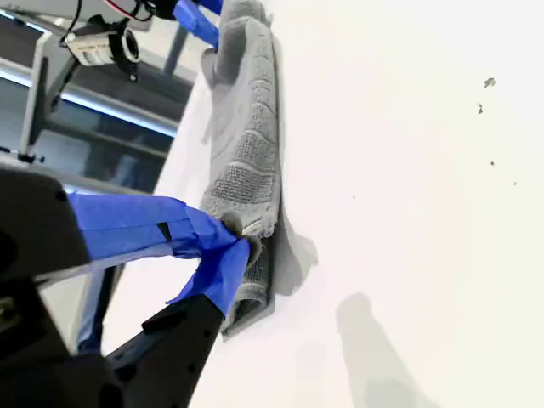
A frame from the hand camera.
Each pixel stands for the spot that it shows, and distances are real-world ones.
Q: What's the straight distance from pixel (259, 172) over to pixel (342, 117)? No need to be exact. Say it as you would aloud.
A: seven centimetres
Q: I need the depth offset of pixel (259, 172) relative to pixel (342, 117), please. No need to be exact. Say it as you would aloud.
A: four centimetres
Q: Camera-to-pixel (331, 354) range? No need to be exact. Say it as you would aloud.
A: sixteen centimetres
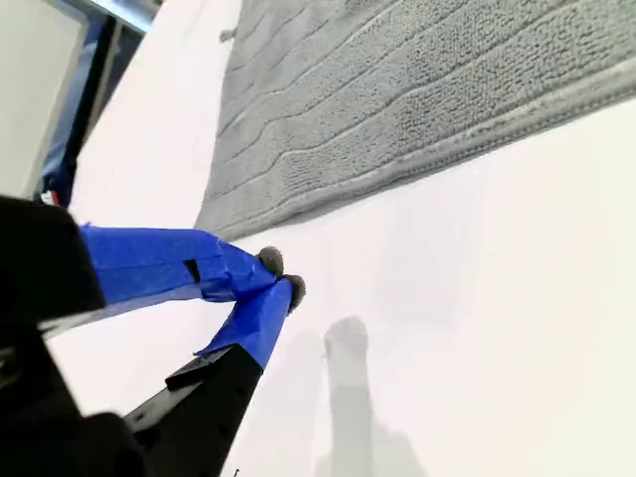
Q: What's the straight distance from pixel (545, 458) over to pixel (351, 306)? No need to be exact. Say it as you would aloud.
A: seven centimetres
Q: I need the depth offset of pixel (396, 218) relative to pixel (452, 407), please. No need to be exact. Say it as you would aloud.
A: three centimetres
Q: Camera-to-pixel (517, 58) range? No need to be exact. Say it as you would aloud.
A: thirteen centimetres
